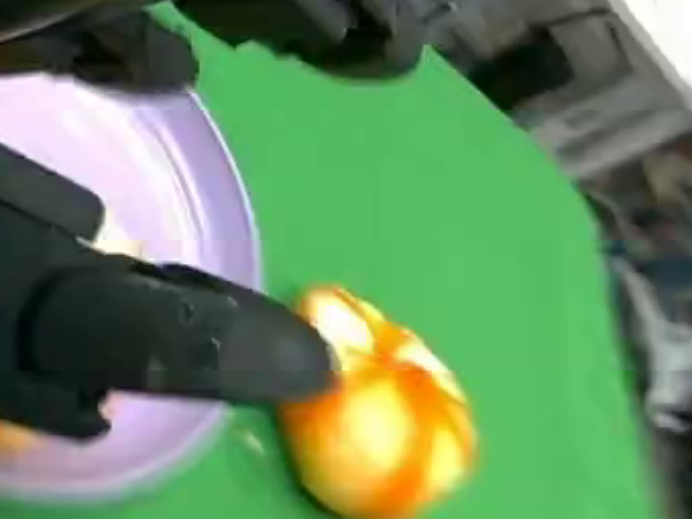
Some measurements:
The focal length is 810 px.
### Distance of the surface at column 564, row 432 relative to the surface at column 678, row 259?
Approximately 275.3 cm

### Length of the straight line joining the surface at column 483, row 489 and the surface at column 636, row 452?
Approximately 21.8 cm

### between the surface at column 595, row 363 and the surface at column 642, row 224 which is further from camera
The surface at column 642, row 224

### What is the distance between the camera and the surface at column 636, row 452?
Approximately 61.7 cm

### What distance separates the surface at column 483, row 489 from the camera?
Approximately 44.7 cm

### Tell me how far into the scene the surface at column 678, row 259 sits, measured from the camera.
Approximately 307.9 cm

